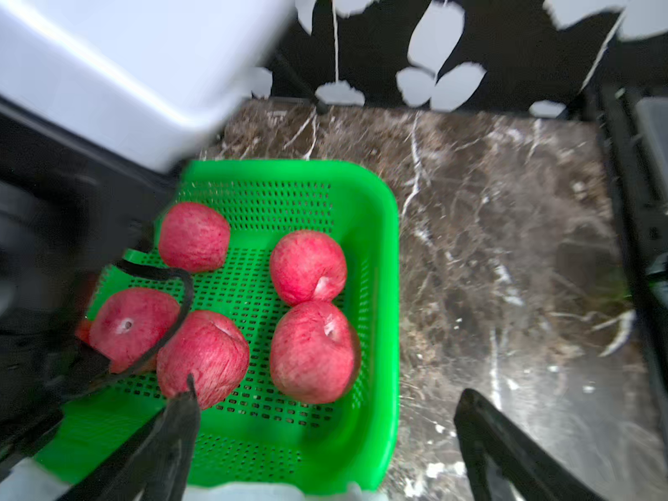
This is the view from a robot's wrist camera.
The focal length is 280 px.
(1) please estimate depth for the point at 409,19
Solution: Roughly 43.0cm.
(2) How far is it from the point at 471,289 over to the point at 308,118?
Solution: Somewhere around 36.0cm.
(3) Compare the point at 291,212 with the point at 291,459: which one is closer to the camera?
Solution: The point at 291,459 is in front.
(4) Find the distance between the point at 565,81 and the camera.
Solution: The camera is 44.2cm from the point at 565,81.
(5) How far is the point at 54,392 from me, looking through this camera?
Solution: It's roughly 14.1cm from the lens.
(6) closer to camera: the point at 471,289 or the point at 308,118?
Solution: The point at 471,289.
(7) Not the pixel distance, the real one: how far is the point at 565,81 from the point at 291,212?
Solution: About 47.0cm, straight-line.
